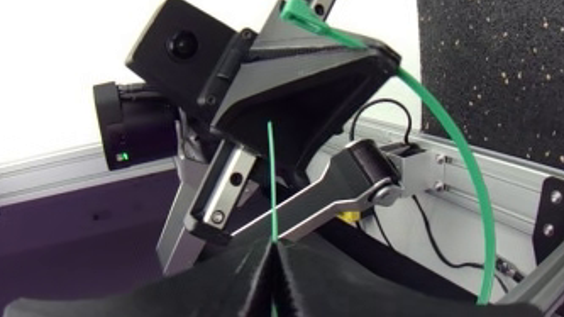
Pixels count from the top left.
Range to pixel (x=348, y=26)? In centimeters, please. ~66.9 cm
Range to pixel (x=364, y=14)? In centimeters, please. ~62.0 cm
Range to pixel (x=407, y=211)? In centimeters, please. ~63.1 cm
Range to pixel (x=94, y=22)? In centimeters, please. ~65.3 cm
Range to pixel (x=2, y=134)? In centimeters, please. ~61.8 cm
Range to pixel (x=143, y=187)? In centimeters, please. ~271.2 cm
